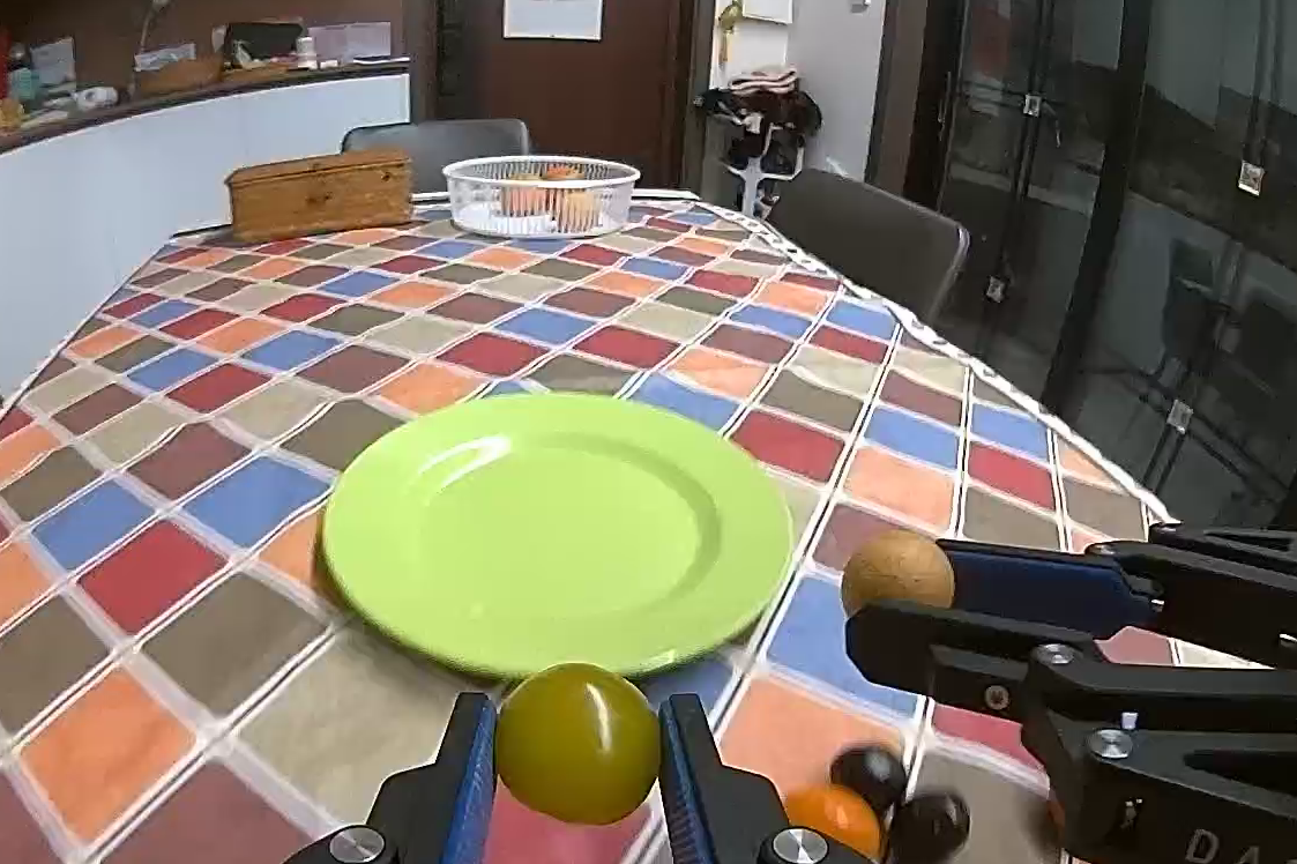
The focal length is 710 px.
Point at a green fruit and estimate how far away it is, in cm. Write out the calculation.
Position in the image: (574, 736)
Endpoints: (578, 664), (578, 822)
Size in pixels = 822 - 664 = 158 px
True size: about 2.6 cm
Depth = focal length * true size / size in pixels = 710 * 2.6 / 158 = 11.7 cm
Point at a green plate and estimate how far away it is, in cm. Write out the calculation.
Position in the image: (511, 533)
Endpoints: (322, 541), (788, 527)
Size in pixels = sqrt((788 - 322)^2 + (541 - 527)^2) = 466 px
True size: about 21.4 cm
Depth = focal length * true size / size in pixels = 710 * 21.4 / 466 = 32.6 cm
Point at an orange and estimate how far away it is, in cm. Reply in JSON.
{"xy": [837, 814], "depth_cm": 19.6}
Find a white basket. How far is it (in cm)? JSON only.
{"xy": [498, 193], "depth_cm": 78.0}
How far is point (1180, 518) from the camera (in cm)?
104.1
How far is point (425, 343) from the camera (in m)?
0.54
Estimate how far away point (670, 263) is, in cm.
75.3
